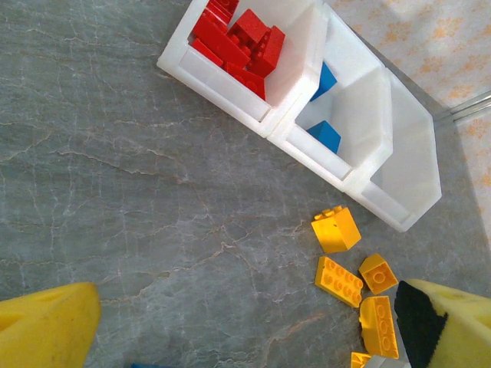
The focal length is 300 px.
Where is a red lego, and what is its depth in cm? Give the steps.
Pixel: (265, 57)
Endpoints: (257, 46), (278, 56)
Size in pixels = √((278 − 257)² + (56 − 46)²) = 23 px
Real size ≈ 2.7 cm
Depth = focal length × real size ÷ size in pixels = 300 × 2.7 ÷ 23 = 35.2 cm
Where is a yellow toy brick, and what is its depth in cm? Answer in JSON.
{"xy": [334, 280], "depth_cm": 32.0}
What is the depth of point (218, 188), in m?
0.280
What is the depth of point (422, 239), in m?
0.482
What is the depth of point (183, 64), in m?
0.252
